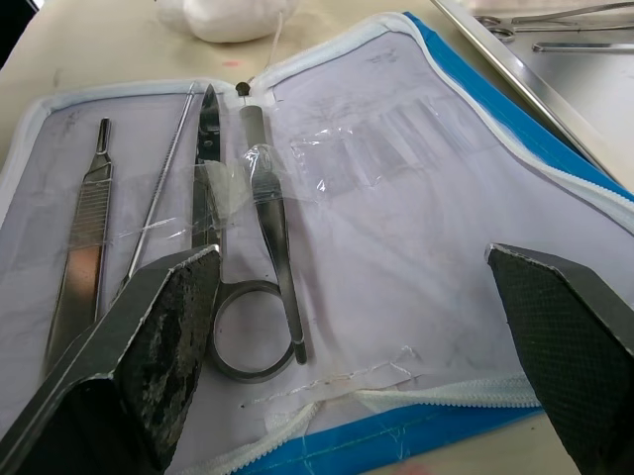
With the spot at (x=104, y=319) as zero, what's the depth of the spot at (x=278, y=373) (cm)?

Approximately 2.8 cm

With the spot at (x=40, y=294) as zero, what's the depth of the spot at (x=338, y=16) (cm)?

Approximately 10.8 cm

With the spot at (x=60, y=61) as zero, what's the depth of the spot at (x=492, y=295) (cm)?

Approximately -10.0 cm

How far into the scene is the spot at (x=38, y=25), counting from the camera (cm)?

Approximately 23.2 cm

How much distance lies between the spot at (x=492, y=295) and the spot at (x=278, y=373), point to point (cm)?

Approximately 5.4 cm

